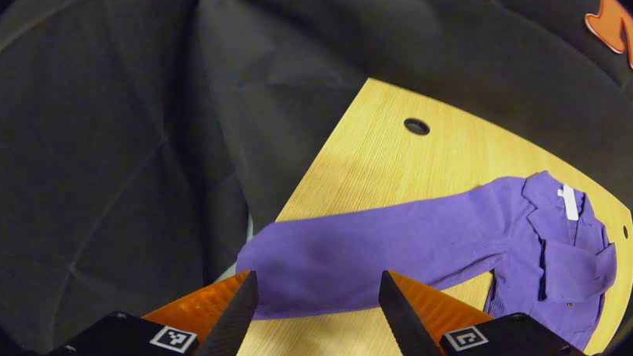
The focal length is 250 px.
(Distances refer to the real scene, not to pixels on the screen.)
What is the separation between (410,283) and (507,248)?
13.07 inches

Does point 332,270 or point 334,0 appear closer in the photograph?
point 332,270

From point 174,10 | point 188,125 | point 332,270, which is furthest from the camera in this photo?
point 188,125

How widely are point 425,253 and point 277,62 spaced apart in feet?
1.93

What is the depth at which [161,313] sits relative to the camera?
0.08m

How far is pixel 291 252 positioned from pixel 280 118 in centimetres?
47.4

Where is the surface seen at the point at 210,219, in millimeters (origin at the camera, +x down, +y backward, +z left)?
(150, -737, 340)

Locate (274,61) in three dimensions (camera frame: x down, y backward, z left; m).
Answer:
(-0.342, -0.577, 0.108)

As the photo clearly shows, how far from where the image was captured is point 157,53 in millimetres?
393

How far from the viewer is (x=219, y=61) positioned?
1.773ft

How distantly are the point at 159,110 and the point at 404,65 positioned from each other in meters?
0.57

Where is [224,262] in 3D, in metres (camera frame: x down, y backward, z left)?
(0.354, -0.822, 0.335)

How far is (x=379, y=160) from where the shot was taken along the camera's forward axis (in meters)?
0.42

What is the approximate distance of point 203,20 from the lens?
0.45m

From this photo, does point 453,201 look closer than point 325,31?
Yes

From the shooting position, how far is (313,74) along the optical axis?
1.950 ft

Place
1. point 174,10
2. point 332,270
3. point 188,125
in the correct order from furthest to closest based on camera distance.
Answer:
1. point 188,125
2. point 174,10
3. point 332,270

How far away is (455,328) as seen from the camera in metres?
0.07

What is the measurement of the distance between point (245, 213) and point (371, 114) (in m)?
0.59

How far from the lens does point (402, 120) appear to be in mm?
493

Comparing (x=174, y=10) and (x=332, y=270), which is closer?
(x=332, y=270)

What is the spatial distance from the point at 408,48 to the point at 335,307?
0.54m

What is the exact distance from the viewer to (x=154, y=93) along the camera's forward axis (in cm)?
43.7
